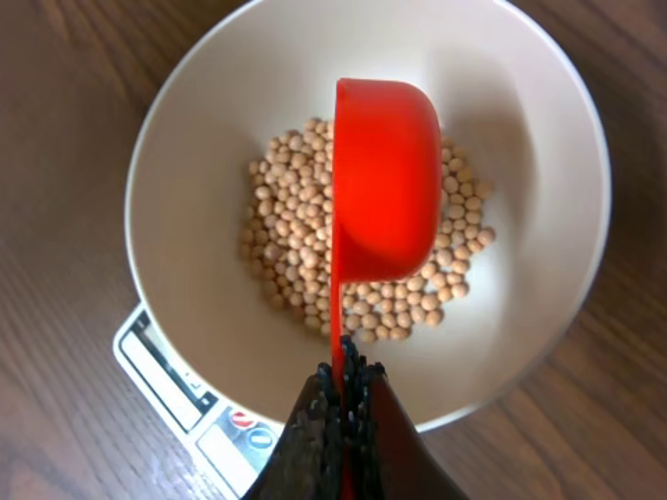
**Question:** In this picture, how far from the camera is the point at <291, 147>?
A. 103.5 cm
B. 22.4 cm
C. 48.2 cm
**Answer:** B.

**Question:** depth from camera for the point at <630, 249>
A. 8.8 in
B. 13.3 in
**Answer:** A.

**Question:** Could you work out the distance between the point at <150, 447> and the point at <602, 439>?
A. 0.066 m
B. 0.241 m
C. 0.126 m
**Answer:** B.

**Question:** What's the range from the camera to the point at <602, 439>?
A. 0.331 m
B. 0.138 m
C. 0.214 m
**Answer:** C.

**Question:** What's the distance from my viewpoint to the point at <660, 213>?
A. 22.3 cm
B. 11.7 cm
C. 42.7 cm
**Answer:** A.

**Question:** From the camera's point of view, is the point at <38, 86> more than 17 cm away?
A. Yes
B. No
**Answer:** A.

